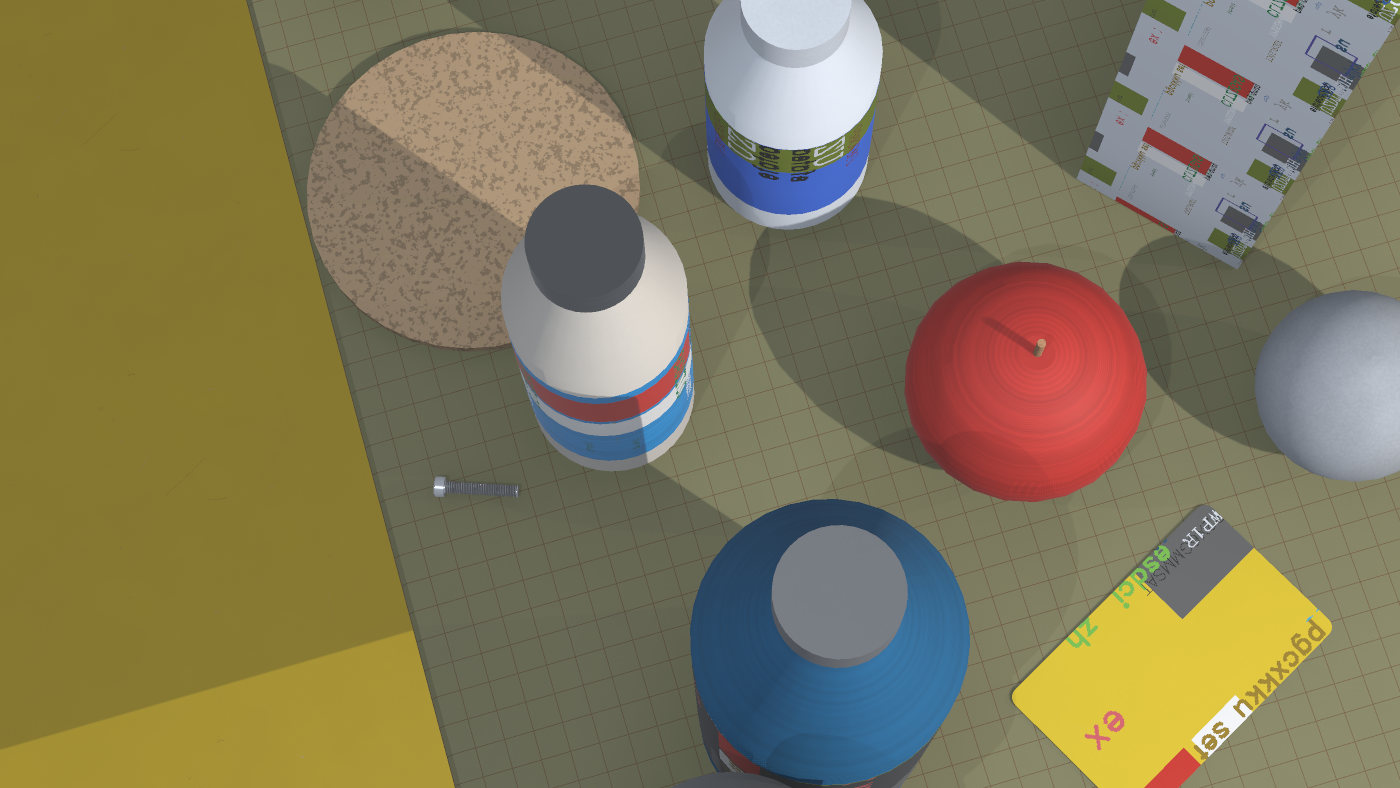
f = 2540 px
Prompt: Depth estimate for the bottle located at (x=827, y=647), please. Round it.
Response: around 56 cm

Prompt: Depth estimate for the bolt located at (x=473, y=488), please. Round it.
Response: around 77 cm

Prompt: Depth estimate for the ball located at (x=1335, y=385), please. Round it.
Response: around 73 cm

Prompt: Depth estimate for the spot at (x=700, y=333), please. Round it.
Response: around 79 cm

